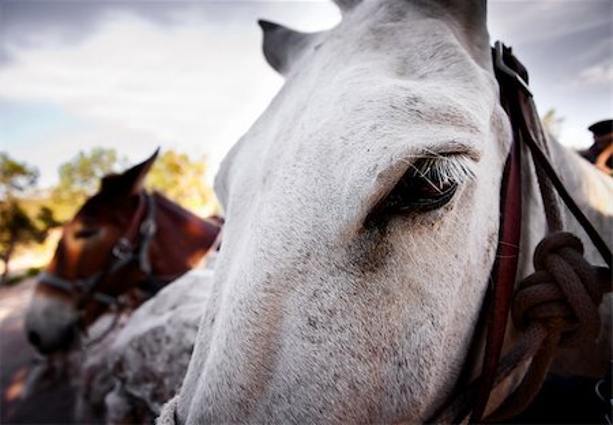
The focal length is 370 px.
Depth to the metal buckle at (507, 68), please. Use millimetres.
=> The camera is 258 mm from the metal buckle at (507, 68).
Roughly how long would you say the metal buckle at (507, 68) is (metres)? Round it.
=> Looks like 0.04 m.
